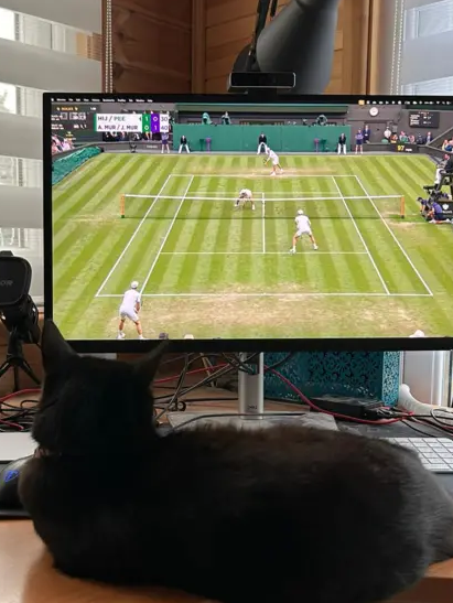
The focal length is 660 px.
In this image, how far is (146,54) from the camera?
6.20ft

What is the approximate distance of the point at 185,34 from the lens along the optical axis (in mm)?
2006

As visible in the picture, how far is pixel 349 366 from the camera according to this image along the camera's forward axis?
4.49ft

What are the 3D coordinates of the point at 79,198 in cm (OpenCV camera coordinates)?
(-24, -17, 108)

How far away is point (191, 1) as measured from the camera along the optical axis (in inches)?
79.1

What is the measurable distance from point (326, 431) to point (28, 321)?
0.66 metres

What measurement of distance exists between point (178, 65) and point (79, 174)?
1030 mm

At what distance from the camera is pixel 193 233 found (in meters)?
1.08

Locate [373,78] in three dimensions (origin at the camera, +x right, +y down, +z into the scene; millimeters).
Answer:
(345, -526, 1640)

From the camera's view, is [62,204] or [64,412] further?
[62,204]

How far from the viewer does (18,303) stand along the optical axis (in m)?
1.10

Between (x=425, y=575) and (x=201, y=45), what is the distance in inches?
68.1

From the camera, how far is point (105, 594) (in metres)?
0.55

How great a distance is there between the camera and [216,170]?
1.11m

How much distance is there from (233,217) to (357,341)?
11.1 inches

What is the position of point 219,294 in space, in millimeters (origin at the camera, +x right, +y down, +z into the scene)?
(-11, -10, 1070)

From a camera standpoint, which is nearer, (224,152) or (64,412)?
(64,412)

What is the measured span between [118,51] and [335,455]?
1504 millimetres

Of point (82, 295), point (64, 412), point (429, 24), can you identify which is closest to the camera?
point (64, 412)

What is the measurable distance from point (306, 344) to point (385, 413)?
26 centimetres

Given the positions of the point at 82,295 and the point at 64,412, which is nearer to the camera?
the point at 64,412

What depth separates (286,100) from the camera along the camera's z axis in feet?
3.72

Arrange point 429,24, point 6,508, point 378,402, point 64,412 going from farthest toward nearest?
point 429,24, point 378,402, point 6,508, point 64,412
